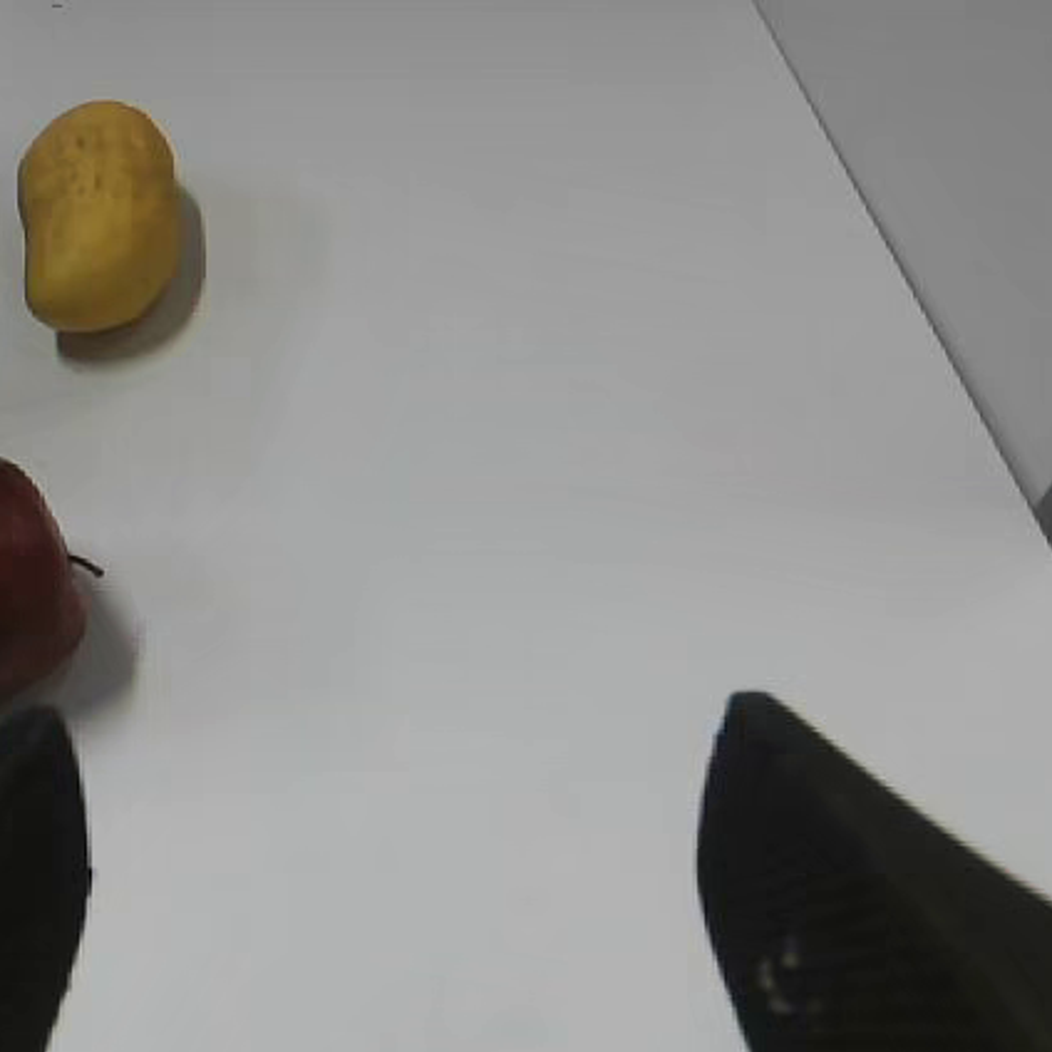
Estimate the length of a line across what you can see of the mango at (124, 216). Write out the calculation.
Physical span: about 6.0 cm
Endpoints: (24, 223), (185, 212)
Span in the image = sqrt((185 - 24)^2 + (223 - 212)^2) = 161 px
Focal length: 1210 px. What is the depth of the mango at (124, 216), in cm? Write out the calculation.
Distance = focal length * physical span / span in the image = 1210 * 6.0 / 161 = 45.1 cm
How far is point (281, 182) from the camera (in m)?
0.534
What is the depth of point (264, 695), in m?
0.378
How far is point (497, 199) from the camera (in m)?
0.531
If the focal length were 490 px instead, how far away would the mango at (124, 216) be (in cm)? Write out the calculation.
Distance = focal length * physical span / span in the image = 490 * 6.0 / 161 = 18.3 cm
